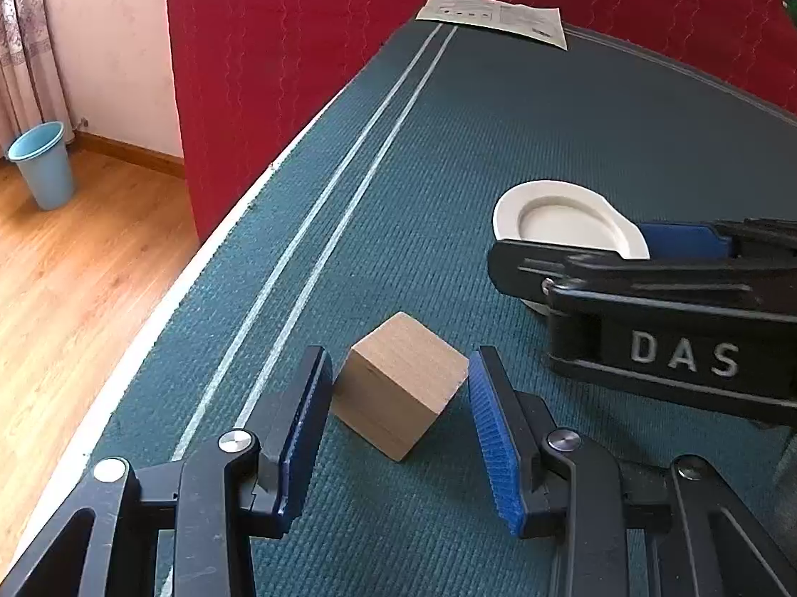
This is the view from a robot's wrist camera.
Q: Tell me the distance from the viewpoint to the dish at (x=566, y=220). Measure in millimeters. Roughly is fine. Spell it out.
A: one hundred sixty-nine millimetres
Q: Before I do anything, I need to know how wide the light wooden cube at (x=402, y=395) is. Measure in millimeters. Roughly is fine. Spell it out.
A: thirty millimetres
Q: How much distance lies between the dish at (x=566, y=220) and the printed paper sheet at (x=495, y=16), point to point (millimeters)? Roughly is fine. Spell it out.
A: three hundred seven millimetres
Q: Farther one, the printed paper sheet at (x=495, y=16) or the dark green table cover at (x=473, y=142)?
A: the printed paper sheet
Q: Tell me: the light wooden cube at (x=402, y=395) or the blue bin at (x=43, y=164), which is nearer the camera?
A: the light wooden cube
